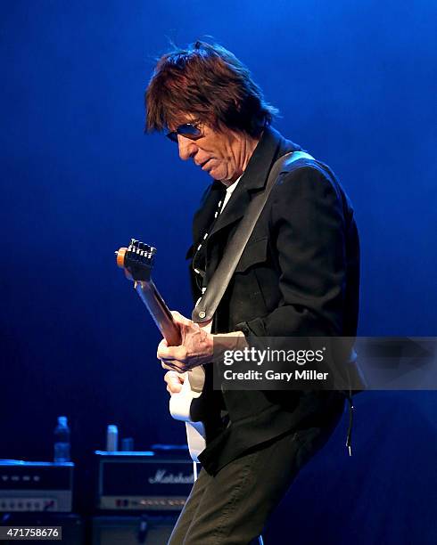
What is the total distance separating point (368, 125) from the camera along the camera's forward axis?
9.11m

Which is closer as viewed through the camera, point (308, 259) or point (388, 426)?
point (308, 259)

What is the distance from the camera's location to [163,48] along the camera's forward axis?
935cm

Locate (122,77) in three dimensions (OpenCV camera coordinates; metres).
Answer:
(-0.55, -1.12, 9.40)

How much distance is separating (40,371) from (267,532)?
161 cm

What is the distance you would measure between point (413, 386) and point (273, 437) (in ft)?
17.1

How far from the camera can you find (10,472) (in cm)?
734

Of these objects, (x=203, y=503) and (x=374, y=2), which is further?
(x=374, y=2)

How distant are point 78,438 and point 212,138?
526 cm

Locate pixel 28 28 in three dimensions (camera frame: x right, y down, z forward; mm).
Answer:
(-1098, -1413, 9445)

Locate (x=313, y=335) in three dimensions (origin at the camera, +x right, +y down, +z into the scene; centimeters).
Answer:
(21, 14, 352)

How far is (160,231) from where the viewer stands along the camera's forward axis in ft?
30.8

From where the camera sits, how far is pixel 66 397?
9375 mm

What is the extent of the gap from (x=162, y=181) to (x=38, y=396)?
4.70ft

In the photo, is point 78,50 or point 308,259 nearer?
point 308,259

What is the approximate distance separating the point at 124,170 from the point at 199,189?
45 cm

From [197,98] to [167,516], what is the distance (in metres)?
3.33

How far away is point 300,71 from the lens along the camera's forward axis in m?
9.17

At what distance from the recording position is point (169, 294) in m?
9.37

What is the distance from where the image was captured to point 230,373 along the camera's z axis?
374 cm

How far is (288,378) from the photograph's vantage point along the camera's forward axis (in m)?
3.64
